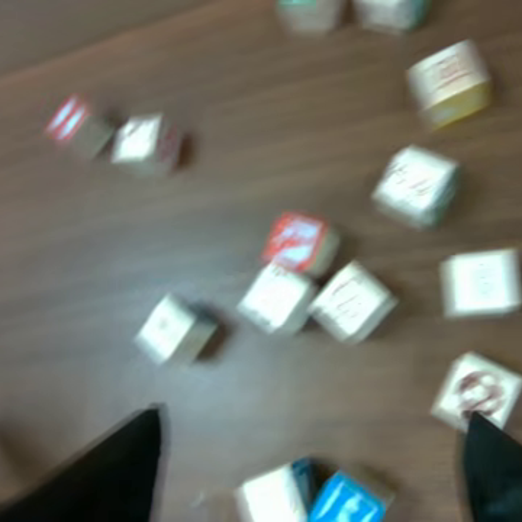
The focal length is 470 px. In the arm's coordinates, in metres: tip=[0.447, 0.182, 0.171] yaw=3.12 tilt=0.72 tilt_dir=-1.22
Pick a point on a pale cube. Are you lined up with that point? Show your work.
Pale cube: at (482, 389)
Going straight down, the gripper lands at: (411, 396)
Gap right in the image ≈ 0.036 m
Gap up in the image ≈ 0.005 m
Image right, in the arm's axes = (cos(yaw), sin(yaw)) = (cos(3.12), sin(3.12)) = (-1.000, 0.022)
Image up, in the arm's axes = (-sin(yaw), cos(yaw)) = (-0.022, -1.000)
Move = gap right * image right + gap up * image up = 0.036 * (-1.000, 0.022) + 0.005 * (-0.022, -1.000) = (-0.036, -0.004) m
Target = tip + move = (0.447, 0.182) + (-0.036, -0.004) = (0.411, 0.178) m
Distance to move = sqrt((-0.036)^2 + (-0.004)^2) = 0.036 m
Lined up (within 0.02 m)? 0.036 >= 0.02, so no
